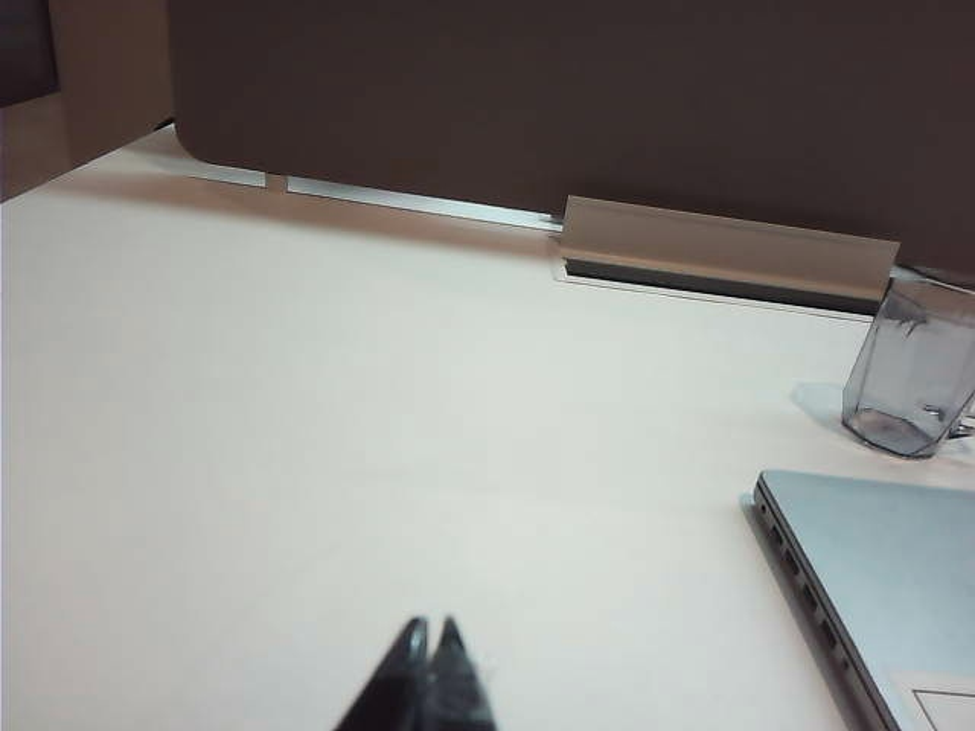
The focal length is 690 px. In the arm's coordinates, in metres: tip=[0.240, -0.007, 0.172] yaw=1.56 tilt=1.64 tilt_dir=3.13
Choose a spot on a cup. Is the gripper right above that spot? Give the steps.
Cup: at (908, 392)
Where the gripper would land: below the picture
Error right in the picture ≈ 0.285 m
Error up in the picture ≈ 0.330 m
Picture right, in the arm's axes = (cos(yaw), sin(yaw)) = (cos(1.56), sin(1.56)) = (0.011, 1.000)
Picture up, in the arm's axes = (-sin(yaw), cos(yaw)) = (-1.000, 0.011)
Move = error right × picture right + error up × picture up = 0.285 × (0.011, 1.000) + 0.330 × (-1.000, 0.011) = (-0.327, 0.289) m
New position = tip + move = (0.240, -0.007) + (-0.327, 0.289) = (-0.087, 0.282) m
Length of the move = √((-0.327)² + 0.289²) = 0.436 m
Lined up (within 0.02 m)? 0.436 ≥ 0.02, so no
